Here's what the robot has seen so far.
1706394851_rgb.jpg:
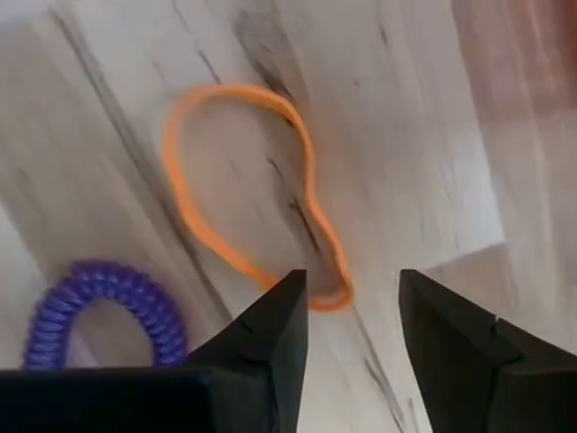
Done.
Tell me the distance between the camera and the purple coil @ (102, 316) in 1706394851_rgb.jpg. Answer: 119 mm
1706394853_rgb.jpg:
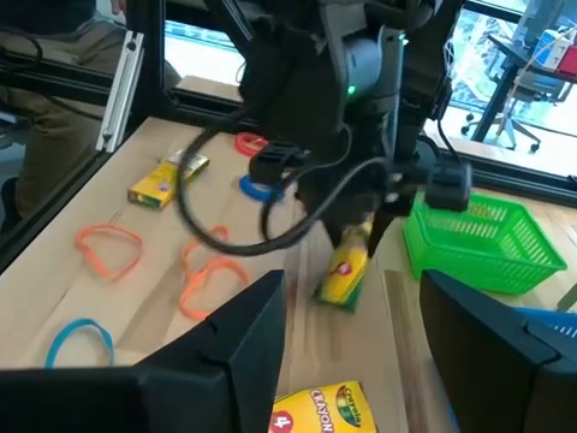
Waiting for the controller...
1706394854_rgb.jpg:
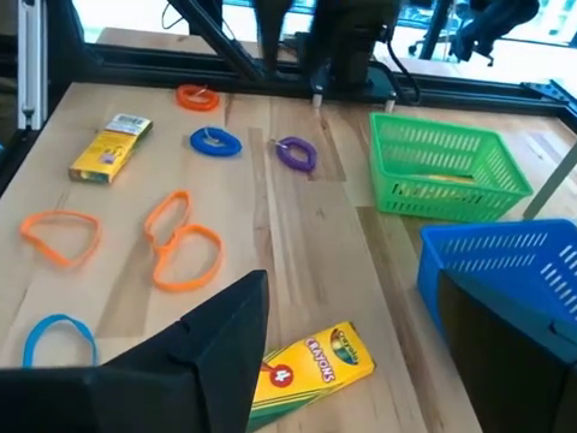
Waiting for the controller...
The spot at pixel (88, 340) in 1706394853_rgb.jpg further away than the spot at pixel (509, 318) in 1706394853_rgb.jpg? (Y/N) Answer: Y
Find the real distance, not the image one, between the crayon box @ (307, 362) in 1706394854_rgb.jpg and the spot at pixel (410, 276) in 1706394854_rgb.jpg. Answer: 131 mm
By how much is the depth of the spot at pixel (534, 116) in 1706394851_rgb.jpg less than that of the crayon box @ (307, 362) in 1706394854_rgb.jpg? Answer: 149 mm
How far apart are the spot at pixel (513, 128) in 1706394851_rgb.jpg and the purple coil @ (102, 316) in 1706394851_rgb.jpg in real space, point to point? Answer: 133 mm
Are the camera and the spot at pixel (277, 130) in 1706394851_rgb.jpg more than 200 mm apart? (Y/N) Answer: N
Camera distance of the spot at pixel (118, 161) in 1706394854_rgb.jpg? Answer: 384 mm
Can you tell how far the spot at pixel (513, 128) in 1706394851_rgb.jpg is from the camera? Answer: 109 mm
